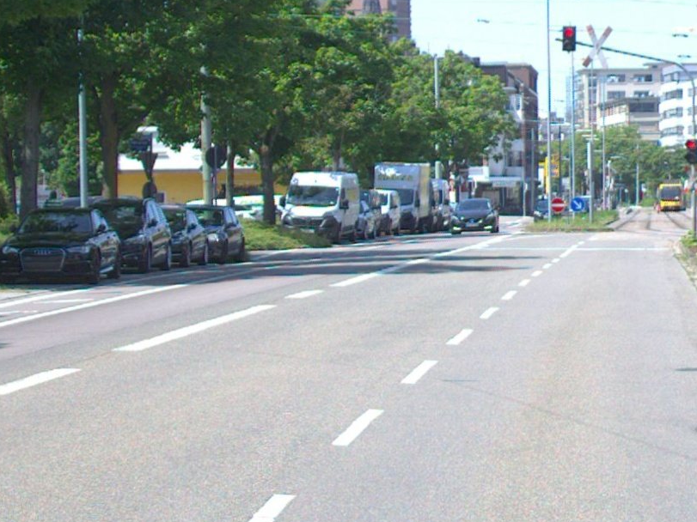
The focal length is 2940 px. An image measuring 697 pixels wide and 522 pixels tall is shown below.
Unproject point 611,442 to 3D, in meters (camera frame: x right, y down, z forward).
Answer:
(1.66, 1.14, 18.55)

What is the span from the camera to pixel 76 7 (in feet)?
193

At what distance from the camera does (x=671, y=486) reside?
51.2 feet

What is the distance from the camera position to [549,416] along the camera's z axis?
20.4 metres

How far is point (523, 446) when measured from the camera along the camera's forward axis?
1809 centimetres

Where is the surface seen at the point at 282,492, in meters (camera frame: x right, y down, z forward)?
(-0.34, 1.18, 15.15)

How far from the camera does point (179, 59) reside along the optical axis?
7515cm

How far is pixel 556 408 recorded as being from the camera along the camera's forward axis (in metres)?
21.3

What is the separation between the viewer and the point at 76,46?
6440cm

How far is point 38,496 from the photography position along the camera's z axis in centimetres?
1490

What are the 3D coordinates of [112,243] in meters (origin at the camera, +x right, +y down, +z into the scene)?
(-4.50, -0.34, 56.50)

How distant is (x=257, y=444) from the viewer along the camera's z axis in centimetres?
1817
